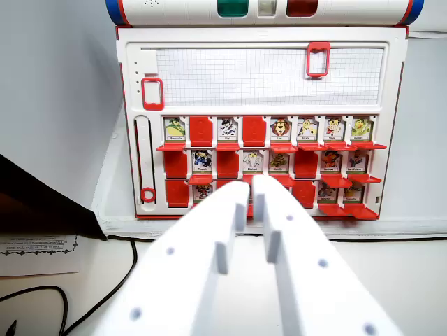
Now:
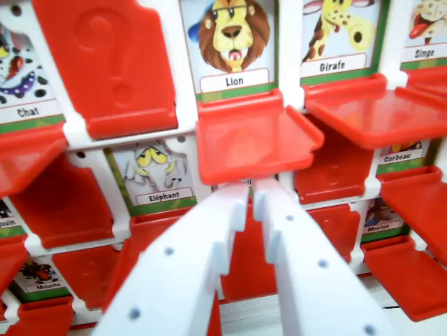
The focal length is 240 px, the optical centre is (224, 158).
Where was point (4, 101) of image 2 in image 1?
[223, 134]
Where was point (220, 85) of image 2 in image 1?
[275, 138]
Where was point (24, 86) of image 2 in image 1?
[229, 132]
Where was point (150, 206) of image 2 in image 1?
[247, 171]
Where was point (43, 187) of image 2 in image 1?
[225, 157]
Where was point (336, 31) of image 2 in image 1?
[306, 130]
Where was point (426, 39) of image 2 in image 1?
[331, 134]
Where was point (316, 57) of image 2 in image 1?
[301, 135]
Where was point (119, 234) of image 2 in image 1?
[239, 176]
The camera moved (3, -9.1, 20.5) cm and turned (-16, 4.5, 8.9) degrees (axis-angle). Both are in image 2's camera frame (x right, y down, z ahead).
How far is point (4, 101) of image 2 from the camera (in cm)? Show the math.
In image 1: (223, 134)
Lens distortion: small
With the camera's turn undone = (223, 134) rotated by (16, -4.5, -8.9) degrees = (194, 64)
Disparity in x = 194 − 4 = 190 px
Pixels from centre = 194 − 224 = -30 px
Depth = (focal length × move right − pixels from centre × move ahead) ÷ disparity = (240 × 3 − (-30) × 20.5) ÷ 190 = (720 − (-615)) ÷ 190 = 1335 ÷ 190 = 7.0 cm
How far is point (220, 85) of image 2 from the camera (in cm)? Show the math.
In image 1: (275, 138)
Lens distortion: small
With the camera's turn undone = (275, 138) rotated by (16, -4.5, -8.9) degrees = (249, 61)
Disparity in x = 249 − 220 = 29 px
Pixels from centre = 249 − 224 = 25 px
Depth = (focal length × move right − pixels from centre × move ahead) ÷ disparity = (240 × 3 − 25 × 20.5) ÷ 29 = (720 − 512.5) ÷ 29 = 207.5 ÷ 29 = 7.2 cm
